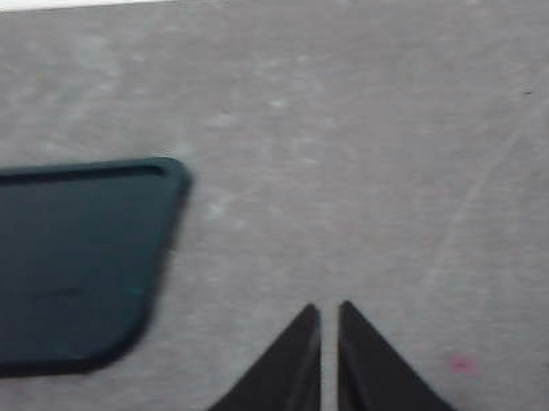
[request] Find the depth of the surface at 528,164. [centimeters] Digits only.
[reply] 35.8
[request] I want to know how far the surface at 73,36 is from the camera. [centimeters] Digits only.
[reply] 62.5
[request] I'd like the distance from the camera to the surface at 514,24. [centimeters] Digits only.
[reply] 54.1
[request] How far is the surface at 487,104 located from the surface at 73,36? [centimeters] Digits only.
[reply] 42.0
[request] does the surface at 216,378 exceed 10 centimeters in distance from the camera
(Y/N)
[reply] Y.
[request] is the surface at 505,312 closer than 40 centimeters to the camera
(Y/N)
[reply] Y.
